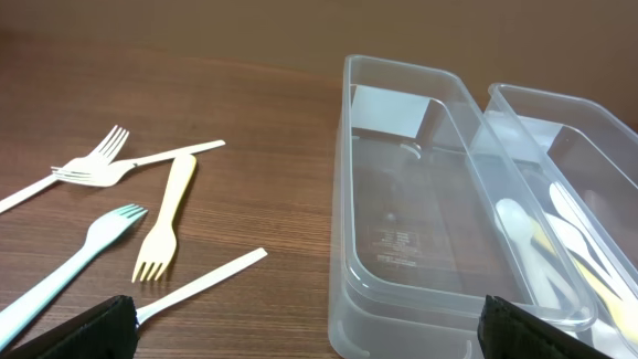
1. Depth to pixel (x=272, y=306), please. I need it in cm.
Approximately 26.1 cm.
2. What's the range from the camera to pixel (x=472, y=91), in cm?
It's 62.4 cm away.
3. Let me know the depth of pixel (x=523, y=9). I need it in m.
It's 0.541 m away.
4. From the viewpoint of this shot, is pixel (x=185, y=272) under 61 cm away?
Yes.
